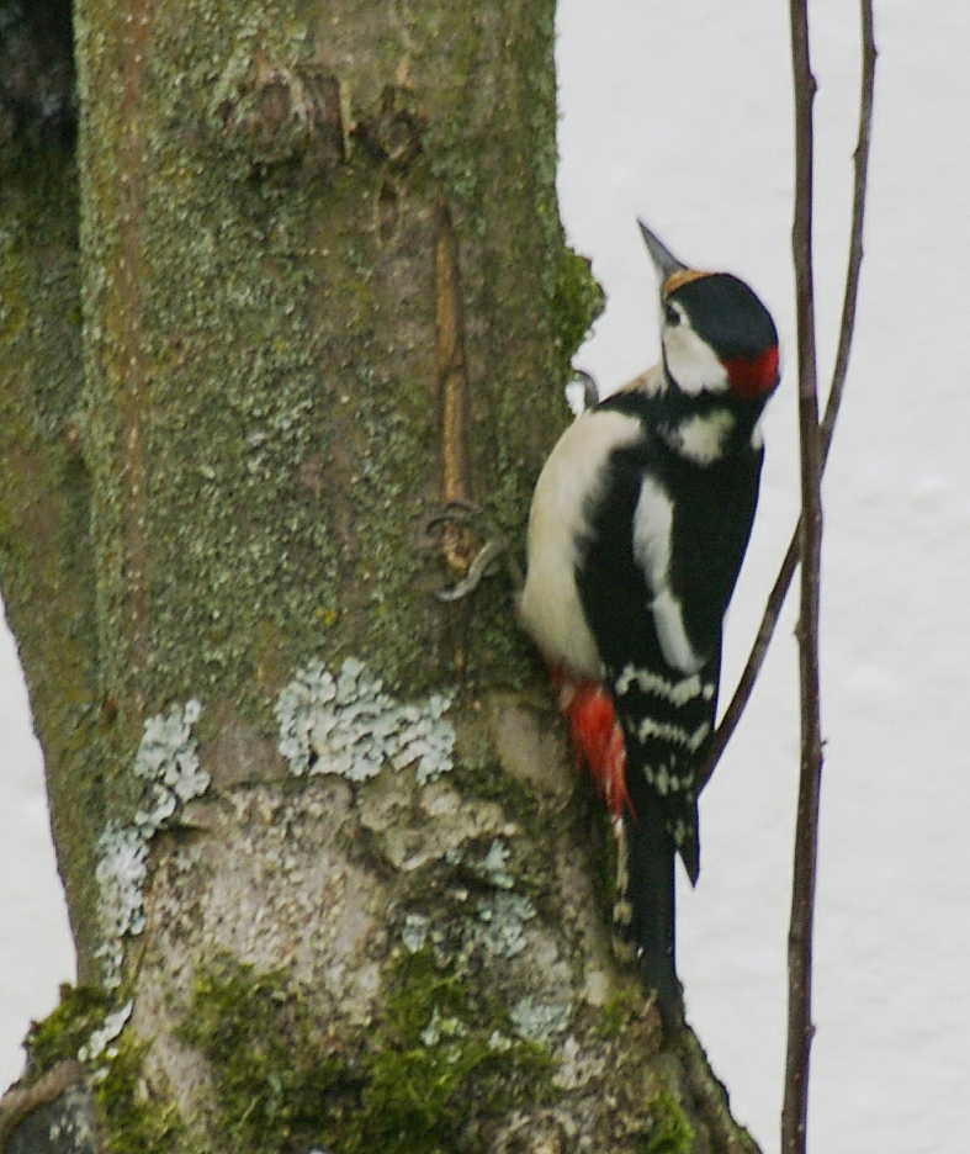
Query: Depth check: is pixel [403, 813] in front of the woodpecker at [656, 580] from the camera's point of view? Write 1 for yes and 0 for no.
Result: 1
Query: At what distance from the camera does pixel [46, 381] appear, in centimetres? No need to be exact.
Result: 69 centimetres
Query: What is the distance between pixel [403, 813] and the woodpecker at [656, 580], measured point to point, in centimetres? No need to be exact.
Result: 14 centimetres
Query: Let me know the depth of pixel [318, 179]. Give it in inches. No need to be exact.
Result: 24 inches
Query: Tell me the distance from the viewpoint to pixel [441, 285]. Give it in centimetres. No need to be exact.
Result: 63 centimetres
